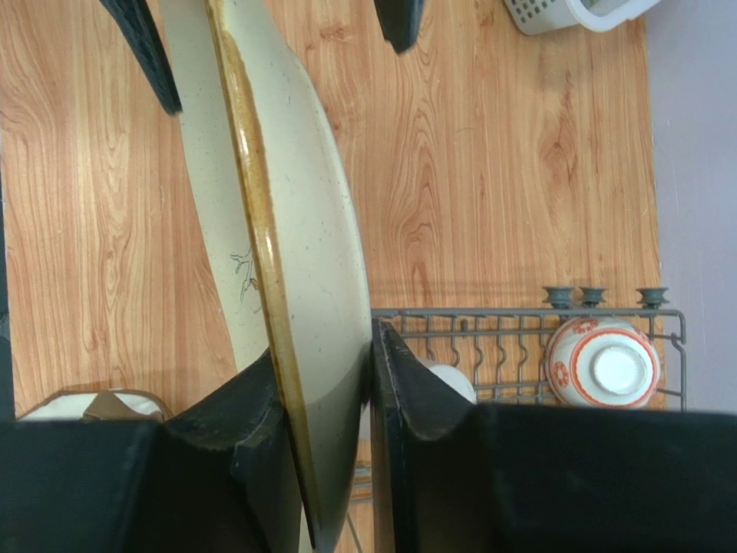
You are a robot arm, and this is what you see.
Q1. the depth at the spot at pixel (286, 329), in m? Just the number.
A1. 0.084

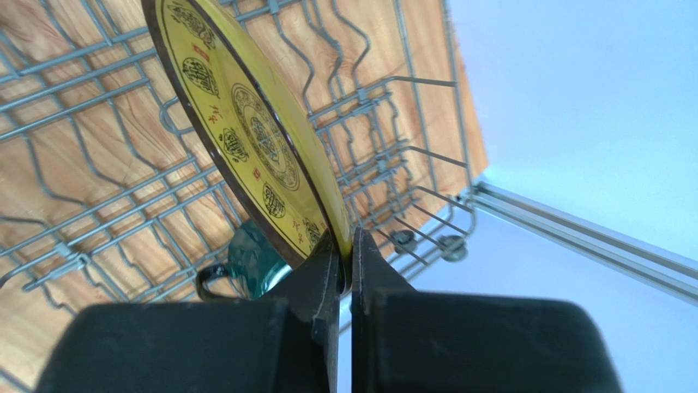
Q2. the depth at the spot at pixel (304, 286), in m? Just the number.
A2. 0.084

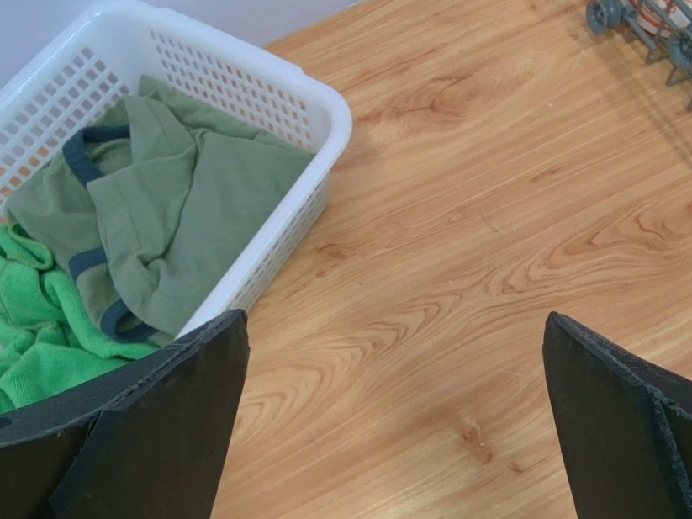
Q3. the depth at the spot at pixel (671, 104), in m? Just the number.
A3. 0.428

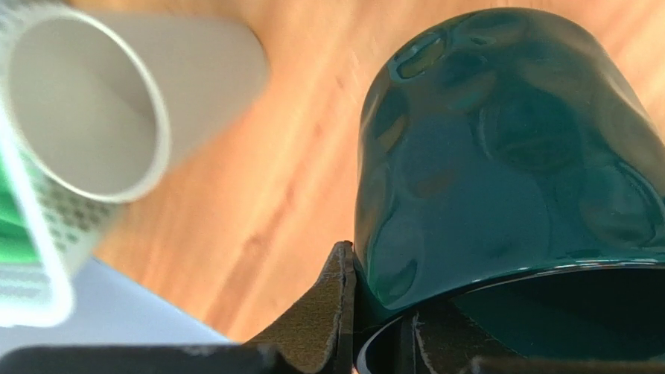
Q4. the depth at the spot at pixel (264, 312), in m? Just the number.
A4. 0.420

